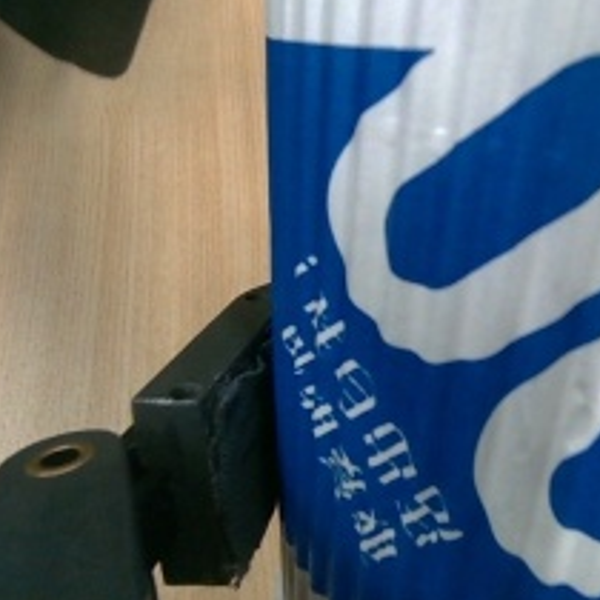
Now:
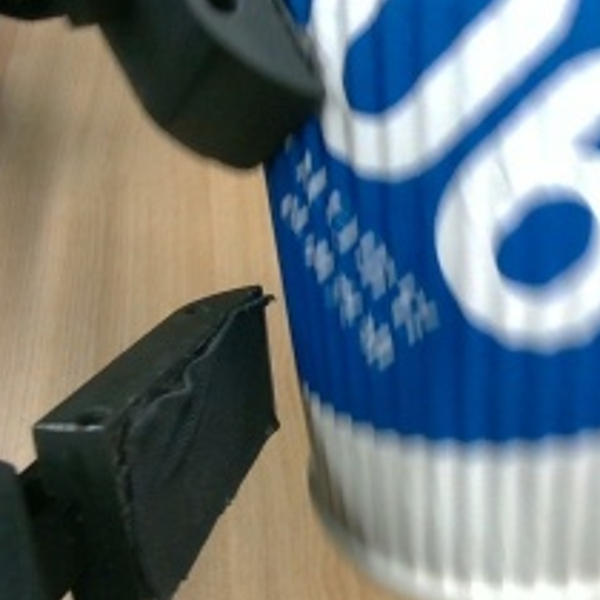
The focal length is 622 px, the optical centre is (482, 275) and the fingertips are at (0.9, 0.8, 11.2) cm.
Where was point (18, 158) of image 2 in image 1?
[17, 87]
